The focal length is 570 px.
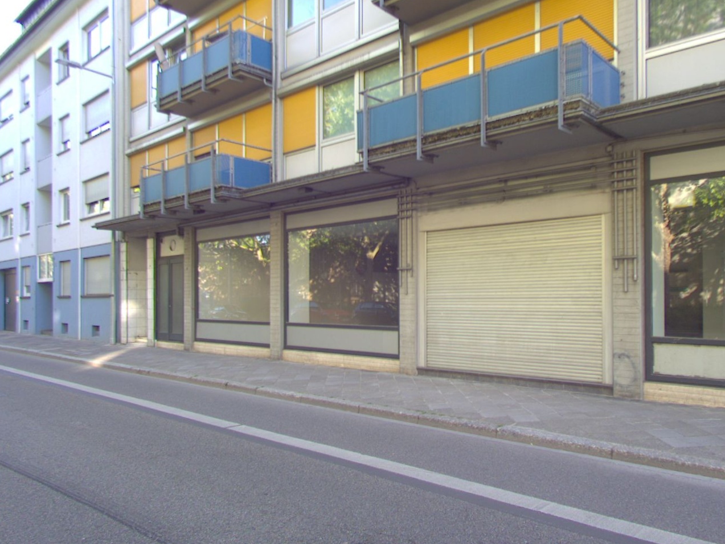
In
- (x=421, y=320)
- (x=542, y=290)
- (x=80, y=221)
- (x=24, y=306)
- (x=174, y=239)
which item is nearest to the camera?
(x=542, y=290)

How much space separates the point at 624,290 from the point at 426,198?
381 cm

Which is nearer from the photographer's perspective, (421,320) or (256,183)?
(421,320)

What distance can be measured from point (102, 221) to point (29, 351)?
4.78m

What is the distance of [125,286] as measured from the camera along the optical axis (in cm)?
1883

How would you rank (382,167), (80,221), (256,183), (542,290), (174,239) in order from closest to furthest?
(542,290) → (382,167) → (256,183) → (174,239) → (80,221)

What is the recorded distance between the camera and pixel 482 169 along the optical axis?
372 inches

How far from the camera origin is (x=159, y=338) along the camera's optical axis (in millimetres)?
17215

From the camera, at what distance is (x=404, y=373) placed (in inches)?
414

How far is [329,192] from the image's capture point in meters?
11.8

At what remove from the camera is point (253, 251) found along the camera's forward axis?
1743 cm

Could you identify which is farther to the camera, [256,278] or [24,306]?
[24,306]

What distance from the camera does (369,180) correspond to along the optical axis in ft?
35.1

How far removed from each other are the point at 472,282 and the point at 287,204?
16.7 feet

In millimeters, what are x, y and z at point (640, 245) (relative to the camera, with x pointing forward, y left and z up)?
(7623, -3819, 348)

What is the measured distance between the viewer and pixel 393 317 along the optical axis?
22009mm

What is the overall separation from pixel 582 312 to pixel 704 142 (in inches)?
107

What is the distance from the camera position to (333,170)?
1220cm

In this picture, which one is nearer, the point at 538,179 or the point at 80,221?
the point at 538,179

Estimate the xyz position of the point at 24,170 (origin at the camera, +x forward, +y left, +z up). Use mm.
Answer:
(26984, 15455, 4528)

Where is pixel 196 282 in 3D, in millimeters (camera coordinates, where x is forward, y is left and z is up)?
(15914, 4568, -297)

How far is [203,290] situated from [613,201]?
456 inches

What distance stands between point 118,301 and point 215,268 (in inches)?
188
